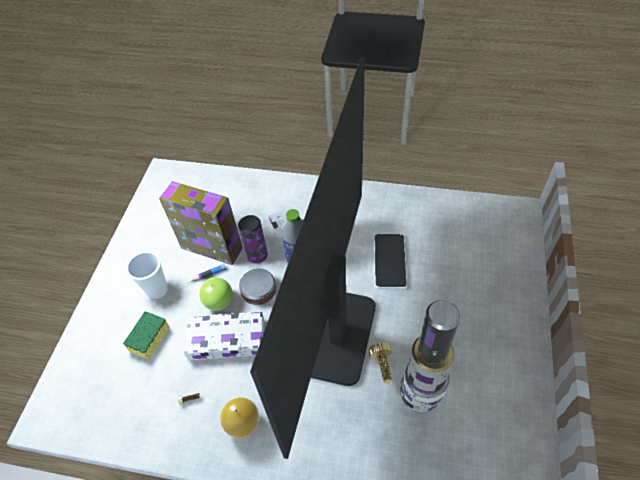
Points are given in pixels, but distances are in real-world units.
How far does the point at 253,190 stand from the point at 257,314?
410mm

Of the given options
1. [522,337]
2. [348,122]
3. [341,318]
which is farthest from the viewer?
[522,337]

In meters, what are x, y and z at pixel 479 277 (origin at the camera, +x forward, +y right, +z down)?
(1.271, 0.379, 0.089)

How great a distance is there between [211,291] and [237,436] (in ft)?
1.06

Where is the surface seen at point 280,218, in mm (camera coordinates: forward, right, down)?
(1406, -104, -57)

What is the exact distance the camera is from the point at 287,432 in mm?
875

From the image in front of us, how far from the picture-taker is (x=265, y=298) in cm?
123.8

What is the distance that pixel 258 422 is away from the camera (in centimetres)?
106.0

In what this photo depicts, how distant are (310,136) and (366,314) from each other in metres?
1.73

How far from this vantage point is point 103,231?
2.48 meters

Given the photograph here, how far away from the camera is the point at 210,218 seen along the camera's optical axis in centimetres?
118.5

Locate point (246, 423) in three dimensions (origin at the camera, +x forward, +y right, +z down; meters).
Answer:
(1.031, -0.142, 0.354)

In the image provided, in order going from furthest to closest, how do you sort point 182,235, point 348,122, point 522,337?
point 182,235 → point 522,337 → point 348,122

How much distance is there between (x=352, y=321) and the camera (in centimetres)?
120.7

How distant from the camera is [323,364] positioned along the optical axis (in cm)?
114.9

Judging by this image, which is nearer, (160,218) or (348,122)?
(348,122)

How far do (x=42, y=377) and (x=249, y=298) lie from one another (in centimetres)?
48.1

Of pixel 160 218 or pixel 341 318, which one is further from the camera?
pixel 160 218

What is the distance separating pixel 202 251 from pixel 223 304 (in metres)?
0.18

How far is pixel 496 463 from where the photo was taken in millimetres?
1023

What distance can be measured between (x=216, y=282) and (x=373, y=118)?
6.131ft

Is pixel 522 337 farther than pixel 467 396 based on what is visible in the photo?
Yes

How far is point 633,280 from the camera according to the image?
2189 mm
